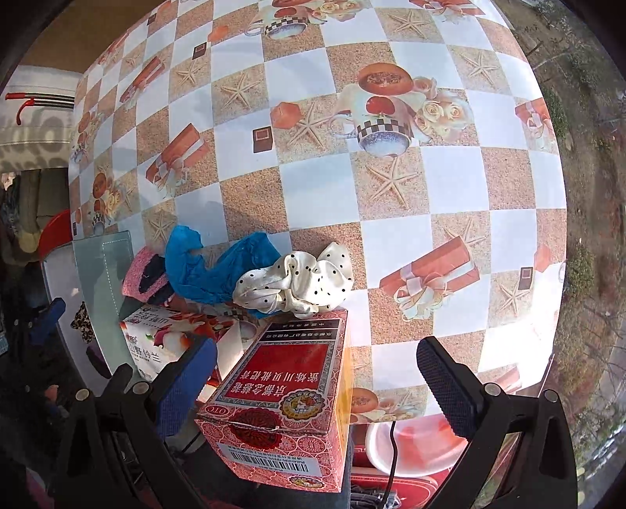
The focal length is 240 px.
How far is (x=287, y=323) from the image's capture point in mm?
218

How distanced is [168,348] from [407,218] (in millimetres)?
267

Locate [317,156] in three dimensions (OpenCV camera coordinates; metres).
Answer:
(0.001, -0.100, 0.201)

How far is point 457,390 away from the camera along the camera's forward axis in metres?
0.067

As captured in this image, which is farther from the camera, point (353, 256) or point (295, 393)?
point (353, 256)

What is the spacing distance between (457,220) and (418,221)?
4.0cm

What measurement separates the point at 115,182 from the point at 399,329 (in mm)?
420

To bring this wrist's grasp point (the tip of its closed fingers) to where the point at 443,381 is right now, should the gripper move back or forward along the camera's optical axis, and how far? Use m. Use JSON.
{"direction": "back", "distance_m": 0.051}

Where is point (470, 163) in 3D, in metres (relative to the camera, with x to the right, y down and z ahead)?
(0.146, -0.098, 0.176)

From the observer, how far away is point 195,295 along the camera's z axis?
0.730 ft

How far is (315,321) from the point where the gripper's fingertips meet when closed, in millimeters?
86

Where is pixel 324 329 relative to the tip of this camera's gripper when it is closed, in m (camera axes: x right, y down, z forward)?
(0.006, 0.015, 0.068)

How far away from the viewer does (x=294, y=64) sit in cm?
17.8

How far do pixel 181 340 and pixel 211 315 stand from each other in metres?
0.052

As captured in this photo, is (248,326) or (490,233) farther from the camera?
(248,326)

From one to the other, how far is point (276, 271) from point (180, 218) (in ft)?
0.499

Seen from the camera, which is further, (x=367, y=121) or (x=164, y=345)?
(x=164, y=345)

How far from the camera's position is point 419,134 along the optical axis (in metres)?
0.180

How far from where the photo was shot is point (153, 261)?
0.751ft

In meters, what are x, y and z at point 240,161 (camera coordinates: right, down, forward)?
(-0.074, -0.104, 0.213)

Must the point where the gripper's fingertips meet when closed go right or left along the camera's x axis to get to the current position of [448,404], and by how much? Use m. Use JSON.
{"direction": "right", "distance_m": 0.050}

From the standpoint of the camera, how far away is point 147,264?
0.222 metres

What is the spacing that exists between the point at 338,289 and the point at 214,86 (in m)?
0.254

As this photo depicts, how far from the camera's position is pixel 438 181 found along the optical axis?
0.188 meters

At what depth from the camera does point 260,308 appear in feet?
0.627
